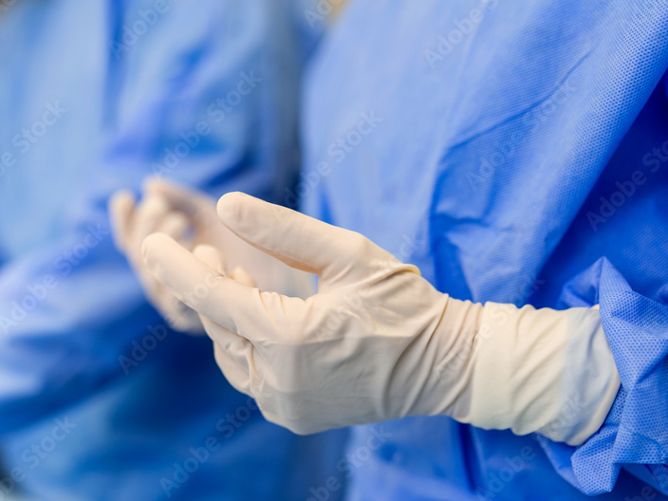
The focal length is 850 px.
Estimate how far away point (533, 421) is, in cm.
43.5
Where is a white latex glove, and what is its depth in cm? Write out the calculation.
Location: (385, 338)
Edges: (150, 269), (613, 398)
Apparent size = sqrt((613 - 150)^2 + (398 - 269)^2) = 481 px
Real size: about 24.1 cm
Depth = focal length * real size / apparent size = 850 * 24.1 / 481 = 42.6 cm
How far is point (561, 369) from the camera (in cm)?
42.1
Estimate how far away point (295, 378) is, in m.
0.421
